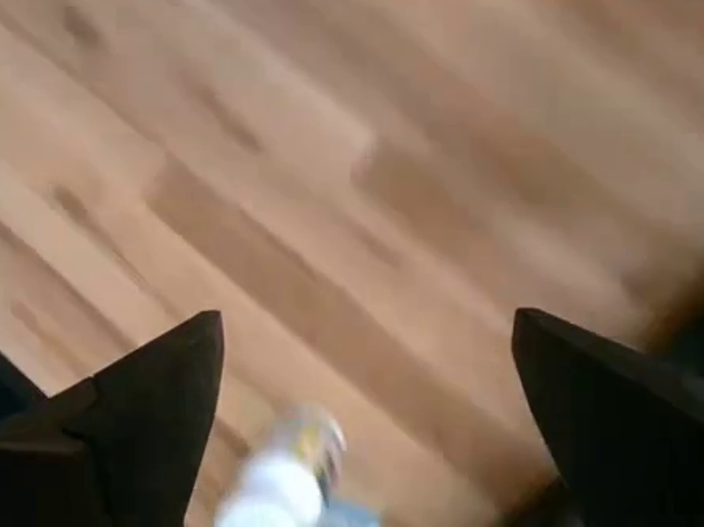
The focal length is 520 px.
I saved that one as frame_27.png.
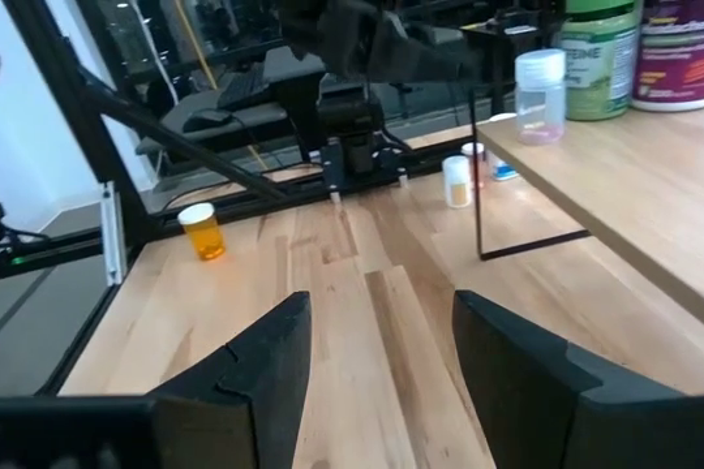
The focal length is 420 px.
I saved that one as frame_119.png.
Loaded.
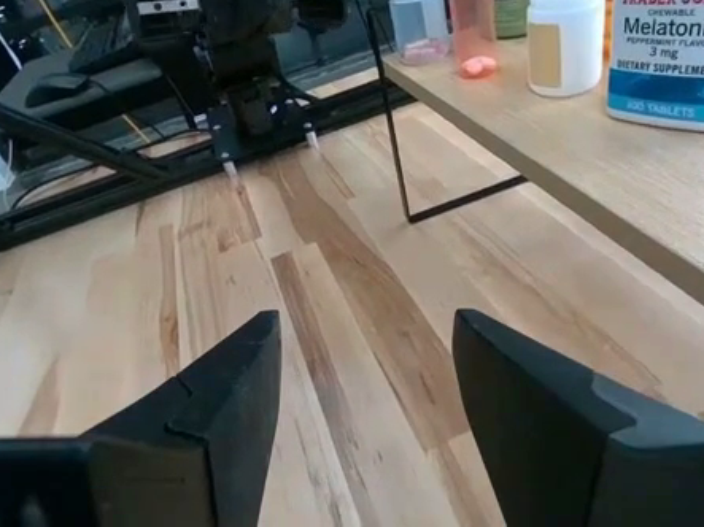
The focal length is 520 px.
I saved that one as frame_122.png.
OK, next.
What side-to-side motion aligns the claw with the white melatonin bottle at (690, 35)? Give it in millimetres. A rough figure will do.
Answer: right 118 mm
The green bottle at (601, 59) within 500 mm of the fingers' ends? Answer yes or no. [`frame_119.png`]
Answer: yes
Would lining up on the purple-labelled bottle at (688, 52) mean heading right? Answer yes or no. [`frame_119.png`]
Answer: yes
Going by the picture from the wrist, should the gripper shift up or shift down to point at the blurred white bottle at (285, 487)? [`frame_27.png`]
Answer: down
